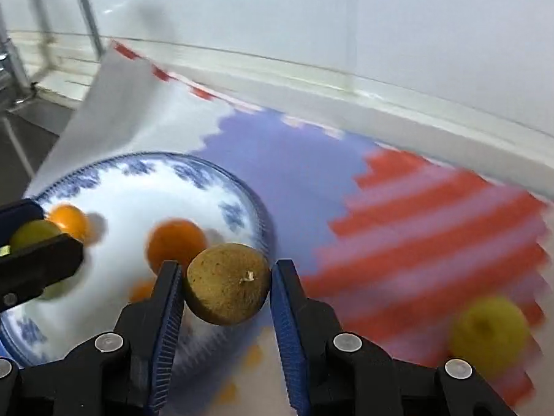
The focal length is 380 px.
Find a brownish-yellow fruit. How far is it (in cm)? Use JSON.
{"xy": [226, 283], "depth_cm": 11.1}
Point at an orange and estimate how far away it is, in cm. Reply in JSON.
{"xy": [178, 238], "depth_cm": 23.8}
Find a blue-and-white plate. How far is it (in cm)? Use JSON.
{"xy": [127, 194], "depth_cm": 32.2}
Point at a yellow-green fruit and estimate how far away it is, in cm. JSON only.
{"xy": [491, 332], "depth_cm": 14.8}
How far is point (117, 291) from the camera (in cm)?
24.9
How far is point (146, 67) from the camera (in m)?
0.381
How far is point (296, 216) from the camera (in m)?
0.286
